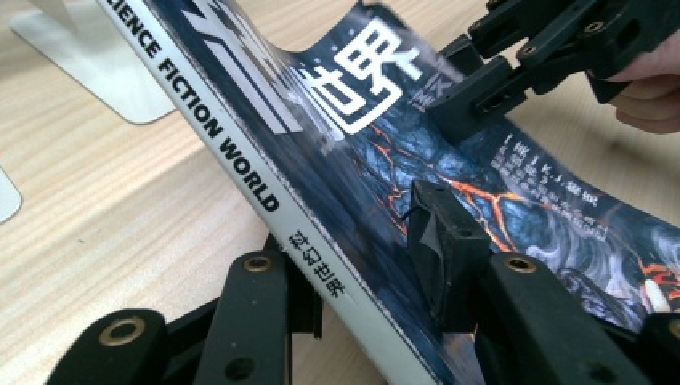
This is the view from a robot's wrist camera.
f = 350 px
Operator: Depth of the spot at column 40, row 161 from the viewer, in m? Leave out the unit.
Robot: 0.162
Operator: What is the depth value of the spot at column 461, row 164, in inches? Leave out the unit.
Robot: 6.9
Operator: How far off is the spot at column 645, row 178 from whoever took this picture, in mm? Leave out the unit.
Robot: 212
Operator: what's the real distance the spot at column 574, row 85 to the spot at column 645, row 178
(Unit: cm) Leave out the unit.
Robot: 9.3
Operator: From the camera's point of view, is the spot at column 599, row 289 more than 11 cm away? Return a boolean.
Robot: True
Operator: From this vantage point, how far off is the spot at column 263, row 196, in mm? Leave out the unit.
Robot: 61
